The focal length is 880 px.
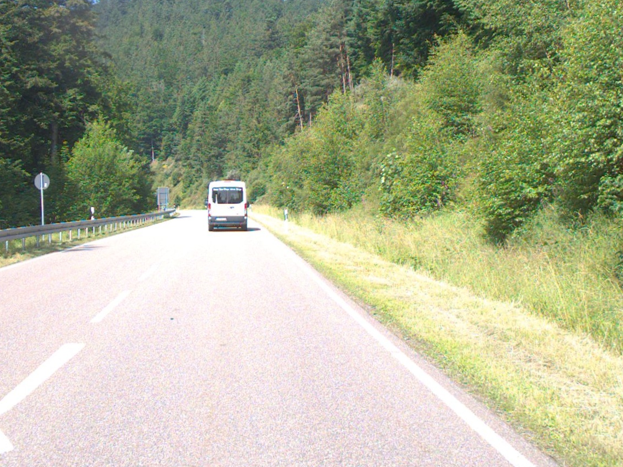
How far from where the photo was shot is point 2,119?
230 feet

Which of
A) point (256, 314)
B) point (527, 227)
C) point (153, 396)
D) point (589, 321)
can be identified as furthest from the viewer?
point (527, 227)

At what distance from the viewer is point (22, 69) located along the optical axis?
236 feet

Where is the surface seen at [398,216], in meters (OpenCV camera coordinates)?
(2.90, -0.55, 29.89)

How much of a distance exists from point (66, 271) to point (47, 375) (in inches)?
475

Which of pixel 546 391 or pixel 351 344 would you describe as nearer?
pixel 546 391

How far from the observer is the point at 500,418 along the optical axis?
6.54m

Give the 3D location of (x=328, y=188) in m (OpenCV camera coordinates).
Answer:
(0.91, -2.41, 49.62)

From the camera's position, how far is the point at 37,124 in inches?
2890

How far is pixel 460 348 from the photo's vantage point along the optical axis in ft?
31.1

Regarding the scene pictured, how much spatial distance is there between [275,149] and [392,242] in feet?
169

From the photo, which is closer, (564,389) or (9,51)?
(564,389)

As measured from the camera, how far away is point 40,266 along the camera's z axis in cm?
2090

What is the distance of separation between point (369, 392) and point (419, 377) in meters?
0.84

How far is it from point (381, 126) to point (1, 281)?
36.1m

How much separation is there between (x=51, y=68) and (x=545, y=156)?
206ft

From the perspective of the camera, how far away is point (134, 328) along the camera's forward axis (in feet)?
35.0

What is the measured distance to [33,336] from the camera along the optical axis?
10.0 metres

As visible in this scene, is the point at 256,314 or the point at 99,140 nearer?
the point at 256,314

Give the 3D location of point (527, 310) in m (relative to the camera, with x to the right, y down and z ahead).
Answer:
(2.99, 1.01, 12.63)

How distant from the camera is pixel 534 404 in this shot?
7.05m

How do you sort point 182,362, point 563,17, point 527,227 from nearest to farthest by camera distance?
point 182,362 < point 527,227 < point 563,17

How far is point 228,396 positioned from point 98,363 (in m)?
1.83
